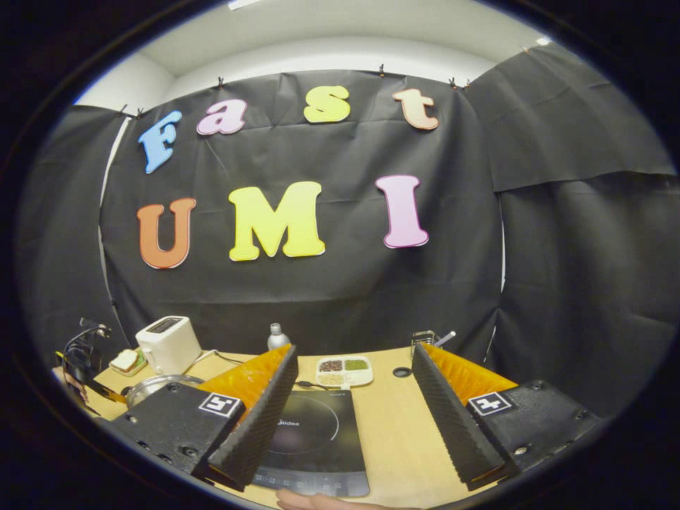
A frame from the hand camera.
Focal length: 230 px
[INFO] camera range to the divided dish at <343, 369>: 58.3cm.
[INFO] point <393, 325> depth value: 80.3cm.
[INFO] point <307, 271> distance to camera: 80.7cm.
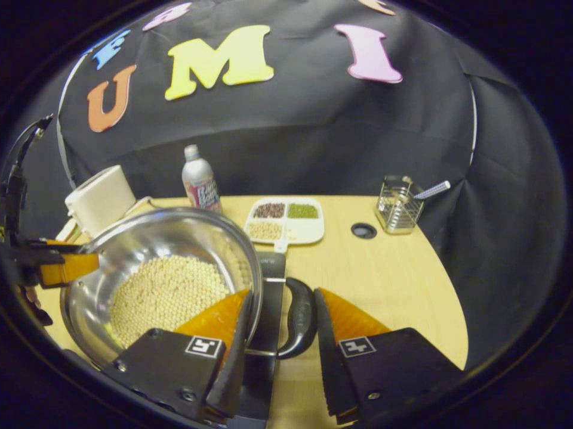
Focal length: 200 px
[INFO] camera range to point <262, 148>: 53.6cm.
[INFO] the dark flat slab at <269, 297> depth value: 15.9cm.
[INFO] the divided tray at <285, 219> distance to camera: 39.6cm.
